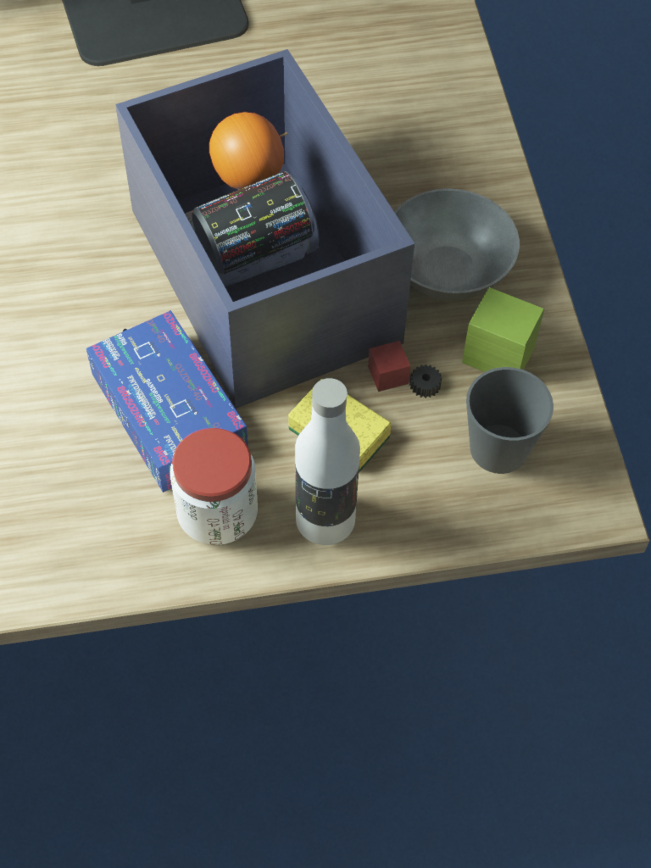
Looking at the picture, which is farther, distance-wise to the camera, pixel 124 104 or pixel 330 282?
pixel 124 104

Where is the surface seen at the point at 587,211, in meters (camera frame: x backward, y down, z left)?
(-2.606, -0.431, -0.508)

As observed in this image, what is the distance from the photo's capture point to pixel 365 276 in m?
1.335

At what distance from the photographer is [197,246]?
1321 millimetres

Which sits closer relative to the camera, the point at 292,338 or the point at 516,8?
the point at 292,338

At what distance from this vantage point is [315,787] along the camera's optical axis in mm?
2009

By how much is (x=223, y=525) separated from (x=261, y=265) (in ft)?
1.048

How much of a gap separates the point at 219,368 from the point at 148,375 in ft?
0.262

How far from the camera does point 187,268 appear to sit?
138.3 cm

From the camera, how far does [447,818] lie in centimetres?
198.8

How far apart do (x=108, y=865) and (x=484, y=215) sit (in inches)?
42.74

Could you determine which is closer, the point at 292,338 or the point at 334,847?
the point at 292,338

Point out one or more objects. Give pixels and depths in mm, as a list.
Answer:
- jar (214, 486): 1259 mm
- bowl (458, 242): 1541 mm

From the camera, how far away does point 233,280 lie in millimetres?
1469

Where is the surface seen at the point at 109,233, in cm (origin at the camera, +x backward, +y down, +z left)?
(-154.7, -23.0, 24.8)

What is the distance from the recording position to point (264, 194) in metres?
1.373

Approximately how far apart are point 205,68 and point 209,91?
25.2cm

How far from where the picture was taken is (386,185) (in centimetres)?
159.1
